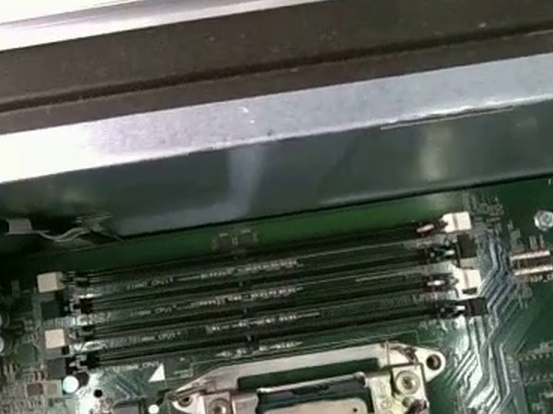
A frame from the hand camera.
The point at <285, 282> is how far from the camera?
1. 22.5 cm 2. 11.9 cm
1

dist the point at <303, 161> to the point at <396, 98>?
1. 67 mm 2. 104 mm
1

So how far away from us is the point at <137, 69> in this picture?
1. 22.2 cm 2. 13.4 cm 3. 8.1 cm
3

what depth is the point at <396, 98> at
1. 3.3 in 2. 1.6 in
1

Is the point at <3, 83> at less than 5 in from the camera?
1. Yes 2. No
1

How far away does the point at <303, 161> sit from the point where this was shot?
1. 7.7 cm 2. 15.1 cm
2

